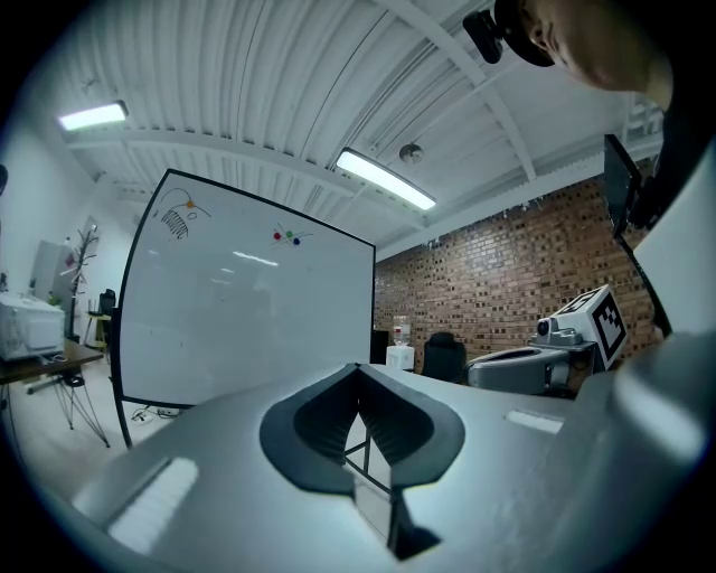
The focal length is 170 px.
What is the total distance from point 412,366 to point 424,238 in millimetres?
2033

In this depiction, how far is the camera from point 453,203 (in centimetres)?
221.9

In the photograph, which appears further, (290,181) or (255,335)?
(290,181)

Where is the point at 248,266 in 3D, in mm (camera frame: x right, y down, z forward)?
(-442, -67, 611)

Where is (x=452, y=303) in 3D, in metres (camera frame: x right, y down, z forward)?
(1.257, 0.274, 2.087)

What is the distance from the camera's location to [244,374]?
53.7 centimetres

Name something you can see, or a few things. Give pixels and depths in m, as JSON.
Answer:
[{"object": "magnets", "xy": [295, 240], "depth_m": 0.762}]

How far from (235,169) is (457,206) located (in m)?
3.149

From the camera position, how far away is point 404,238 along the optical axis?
3.068 meters

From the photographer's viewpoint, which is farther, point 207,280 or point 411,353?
point 411,353

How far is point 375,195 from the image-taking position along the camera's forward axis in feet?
7.175

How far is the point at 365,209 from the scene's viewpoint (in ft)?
8.482

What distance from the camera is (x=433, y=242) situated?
2.521 metres

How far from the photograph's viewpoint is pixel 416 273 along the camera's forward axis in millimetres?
2697

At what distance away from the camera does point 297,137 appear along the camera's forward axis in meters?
1.373

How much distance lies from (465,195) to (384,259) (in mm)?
1918

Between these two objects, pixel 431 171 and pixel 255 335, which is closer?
pixel 255 335

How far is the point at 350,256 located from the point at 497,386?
0.914m
